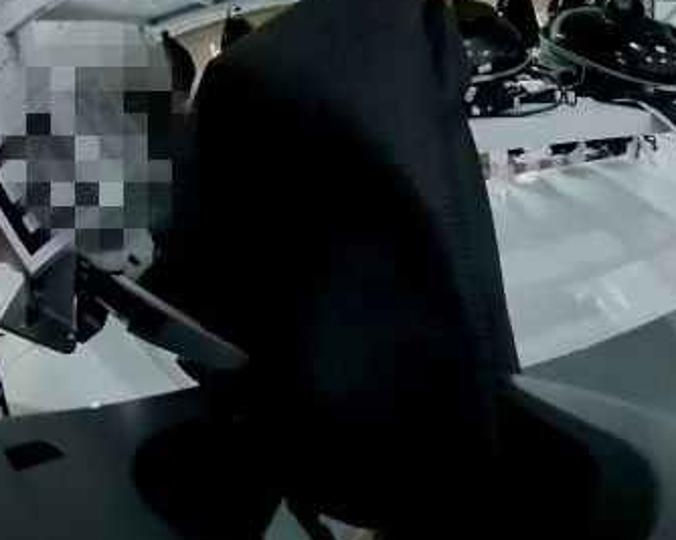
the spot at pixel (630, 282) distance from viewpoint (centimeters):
67.3
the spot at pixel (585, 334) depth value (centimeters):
78.7
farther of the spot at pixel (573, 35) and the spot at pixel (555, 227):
spot at pixel (555, 227)
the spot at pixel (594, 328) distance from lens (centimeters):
77.8
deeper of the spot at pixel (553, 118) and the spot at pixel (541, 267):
spot at pixel (541, 267)
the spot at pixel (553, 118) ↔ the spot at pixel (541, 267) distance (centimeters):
40.4
